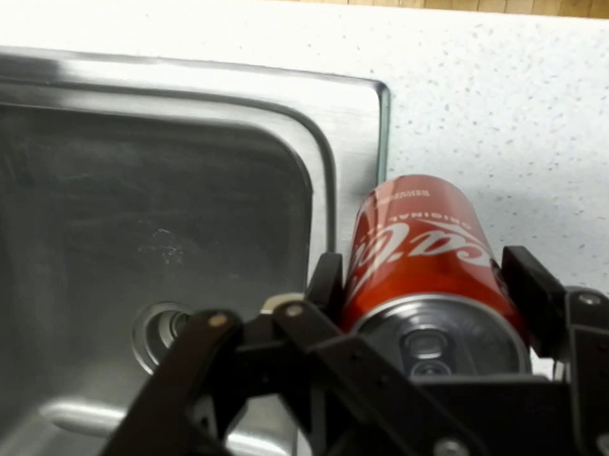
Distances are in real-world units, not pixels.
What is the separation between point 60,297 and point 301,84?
432mm

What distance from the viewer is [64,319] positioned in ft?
1.905

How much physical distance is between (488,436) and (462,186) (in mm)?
239

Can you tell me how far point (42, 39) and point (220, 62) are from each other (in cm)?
12.8

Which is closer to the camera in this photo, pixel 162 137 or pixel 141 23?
pixel 141 23

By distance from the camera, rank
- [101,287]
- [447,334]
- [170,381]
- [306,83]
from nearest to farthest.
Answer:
1. [170,381]
2. [447,334]
3. [306,83]
4. [101,287]

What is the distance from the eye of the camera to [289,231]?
47.6 cm

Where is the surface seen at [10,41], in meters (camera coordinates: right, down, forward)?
(-0.202, -0.129, 0.334)

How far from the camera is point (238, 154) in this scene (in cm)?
45.9

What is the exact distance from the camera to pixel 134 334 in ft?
1.889

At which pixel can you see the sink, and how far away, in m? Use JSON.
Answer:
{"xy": [353, 133], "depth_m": 0.299}

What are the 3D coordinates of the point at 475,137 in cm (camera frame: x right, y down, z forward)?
(10.7, -5.7, 28.5)

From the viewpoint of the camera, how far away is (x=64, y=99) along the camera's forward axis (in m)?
0.344

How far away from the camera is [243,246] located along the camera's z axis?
49.5 cm

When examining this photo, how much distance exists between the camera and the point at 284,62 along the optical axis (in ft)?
0.976

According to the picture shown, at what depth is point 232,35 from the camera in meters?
0.299

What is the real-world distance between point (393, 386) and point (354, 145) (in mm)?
235

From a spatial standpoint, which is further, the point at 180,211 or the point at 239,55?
the point at 180,211
